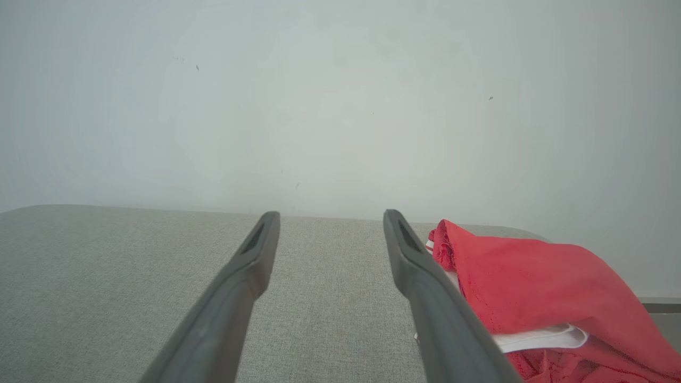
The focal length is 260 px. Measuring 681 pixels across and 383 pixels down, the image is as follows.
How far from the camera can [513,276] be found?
25.1 centimetres

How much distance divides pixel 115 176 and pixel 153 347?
590 mm

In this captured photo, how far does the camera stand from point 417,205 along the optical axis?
60.0cm

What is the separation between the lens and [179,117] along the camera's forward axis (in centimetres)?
55.3

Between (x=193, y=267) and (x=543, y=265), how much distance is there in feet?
1.303

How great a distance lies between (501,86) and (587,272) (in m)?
0.389

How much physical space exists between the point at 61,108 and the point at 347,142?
0.654 metres

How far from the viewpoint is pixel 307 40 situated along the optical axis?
477 mm

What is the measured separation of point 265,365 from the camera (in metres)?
0.218

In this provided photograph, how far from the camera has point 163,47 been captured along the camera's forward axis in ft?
1.629

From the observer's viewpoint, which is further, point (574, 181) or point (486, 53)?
point (574, 181)

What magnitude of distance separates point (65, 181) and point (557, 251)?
3.348 ft

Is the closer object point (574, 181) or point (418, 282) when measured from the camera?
point (418, 282)

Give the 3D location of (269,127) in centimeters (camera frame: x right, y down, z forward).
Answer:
(-15.1, -17.9, 55.0)

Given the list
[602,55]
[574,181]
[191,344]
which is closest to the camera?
[191,344]

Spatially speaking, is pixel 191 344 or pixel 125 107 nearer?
pixel 191 344

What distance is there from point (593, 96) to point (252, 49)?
0.660 meters

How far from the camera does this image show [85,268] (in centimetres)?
31.6

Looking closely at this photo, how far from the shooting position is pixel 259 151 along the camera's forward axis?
0.574 m

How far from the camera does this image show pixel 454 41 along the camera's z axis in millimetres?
462

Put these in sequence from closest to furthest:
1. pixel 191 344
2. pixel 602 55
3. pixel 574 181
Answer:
1. pixel 191 344
2. pixel 602 55
3. pixel 574 181

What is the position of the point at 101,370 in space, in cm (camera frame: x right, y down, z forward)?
(-20.2, 13.4, 20.9)

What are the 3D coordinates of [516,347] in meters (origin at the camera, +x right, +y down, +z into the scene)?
(0.134, 0.104, 0.195)
